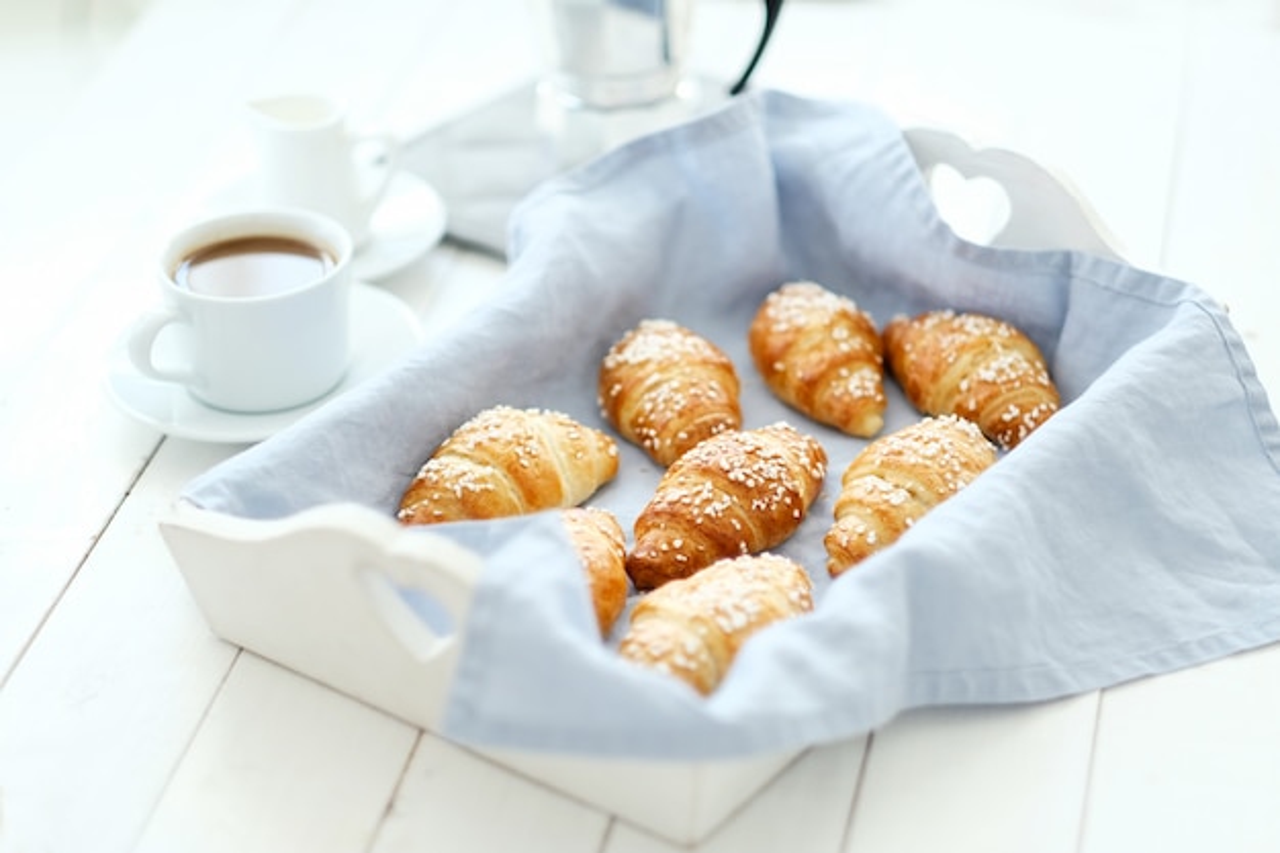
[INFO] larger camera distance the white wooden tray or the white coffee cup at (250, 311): the white coffee cup
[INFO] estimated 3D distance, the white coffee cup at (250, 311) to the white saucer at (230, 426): 5.7 cm
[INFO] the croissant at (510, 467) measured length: 9.2 cm
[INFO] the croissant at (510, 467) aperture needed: 4.6 cm
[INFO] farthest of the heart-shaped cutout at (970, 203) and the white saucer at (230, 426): the heart-shaped cutout
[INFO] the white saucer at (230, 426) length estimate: 13.9 cm
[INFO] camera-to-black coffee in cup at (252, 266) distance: 113.4 cm
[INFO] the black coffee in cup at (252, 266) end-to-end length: 7.2 cm
